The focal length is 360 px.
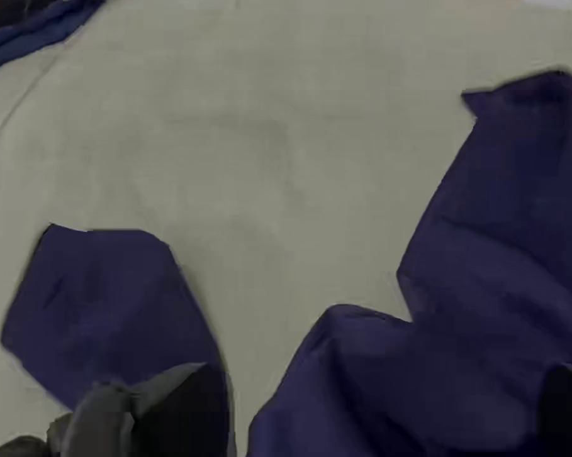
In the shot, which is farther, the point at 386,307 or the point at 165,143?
the point at 165,143

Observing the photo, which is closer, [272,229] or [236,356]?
[236,356]

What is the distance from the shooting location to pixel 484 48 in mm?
372

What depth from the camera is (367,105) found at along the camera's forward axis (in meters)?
0.298

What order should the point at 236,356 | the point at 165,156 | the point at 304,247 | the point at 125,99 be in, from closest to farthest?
the point at 236,356 → the point at 304,247 → the point at 165,156 → the point at 125,99

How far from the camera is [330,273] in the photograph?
205 millimetres

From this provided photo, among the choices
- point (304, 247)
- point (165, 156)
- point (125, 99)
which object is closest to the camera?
point (304, 247)

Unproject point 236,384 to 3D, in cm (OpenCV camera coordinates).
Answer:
(-2.8, 7.8, 17.3)

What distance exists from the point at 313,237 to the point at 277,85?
17.8cm

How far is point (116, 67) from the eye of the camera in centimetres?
39.0

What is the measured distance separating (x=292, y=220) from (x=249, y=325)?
0.073 m

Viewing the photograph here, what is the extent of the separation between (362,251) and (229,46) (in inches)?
12.24

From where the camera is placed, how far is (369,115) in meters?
0.291

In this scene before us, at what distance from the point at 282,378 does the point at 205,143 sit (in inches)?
7.53

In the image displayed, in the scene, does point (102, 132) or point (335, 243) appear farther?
point (102, 132)

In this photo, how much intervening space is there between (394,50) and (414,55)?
0.024 meters

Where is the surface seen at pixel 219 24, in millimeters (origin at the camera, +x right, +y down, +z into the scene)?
(-105, -269, 437)

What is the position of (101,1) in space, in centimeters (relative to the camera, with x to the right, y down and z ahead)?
(-42.8, -45.9, 61.6)

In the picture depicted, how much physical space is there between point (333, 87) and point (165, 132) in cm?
15.8

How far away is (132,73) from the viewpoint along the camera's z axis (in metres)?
0.374

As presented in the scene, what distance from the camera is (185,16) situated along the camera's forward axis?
47.5cm

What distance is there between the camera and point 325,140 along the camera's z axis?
0.901ft

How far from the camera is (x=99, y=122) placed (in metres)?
0.320
